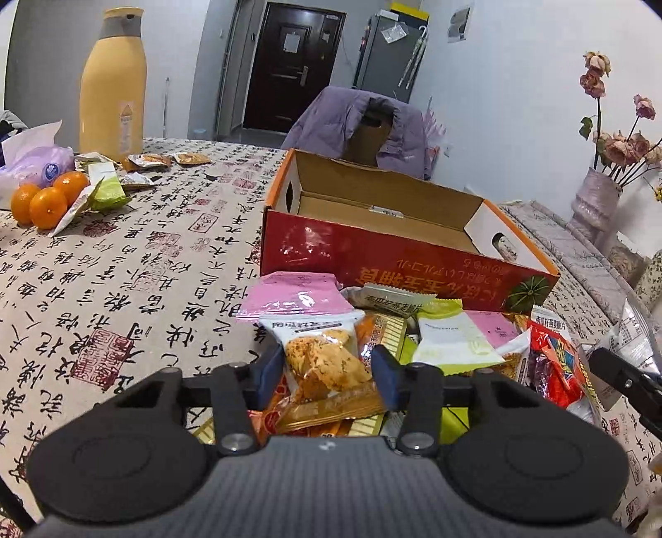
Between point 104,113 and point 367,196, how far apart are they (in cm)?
48.9

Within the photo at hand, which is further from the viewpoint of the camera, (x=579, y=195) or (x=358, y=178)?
(x=579, y=195)

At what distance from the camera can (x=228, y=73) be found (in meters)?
3.01

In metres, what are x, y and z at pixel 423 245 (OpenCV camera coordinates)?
(0.080, -0.026, 0.254)

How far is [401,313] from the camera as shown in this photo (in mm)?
228

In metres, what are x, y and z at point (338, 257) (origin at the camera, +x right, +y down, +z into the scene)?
(0.008, -0.016, 0.261)

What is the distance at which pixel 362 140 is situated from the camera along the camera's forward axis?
1.17 meters

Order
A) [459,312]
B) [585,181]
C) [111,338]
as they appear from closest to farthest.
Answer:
[111,338] → [459,312] → [585,181]

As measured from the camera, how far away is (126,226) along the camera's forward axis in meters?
0.30

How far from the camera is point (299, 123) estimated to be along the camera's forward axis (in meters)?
1.16

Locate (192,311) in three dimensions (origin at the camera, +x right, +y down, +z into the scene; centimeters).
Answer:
(-10.6, 2.8, 22.4)

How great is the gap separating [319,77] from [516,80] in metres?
3.63

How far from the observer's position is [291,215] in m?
0.24

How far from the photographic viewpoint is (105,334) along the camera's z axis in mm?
181

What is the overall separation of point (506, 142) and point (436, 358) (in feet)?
4.89

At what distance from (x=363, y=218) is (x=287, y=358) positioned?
32.3 cm

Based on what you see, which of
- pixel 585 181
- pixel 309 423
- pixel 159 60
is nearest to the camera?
pixel 309 423

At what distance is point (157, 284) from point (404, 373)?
22.4 centimetres

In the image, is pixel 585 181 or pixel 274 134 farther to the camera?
pixel 274 134

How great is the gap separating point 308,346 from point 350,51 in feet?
16.05

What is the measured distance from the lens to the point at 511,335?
255 mm

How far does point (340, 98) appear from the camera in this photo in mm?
1096

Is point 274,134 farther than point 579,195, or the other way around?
point 274,134
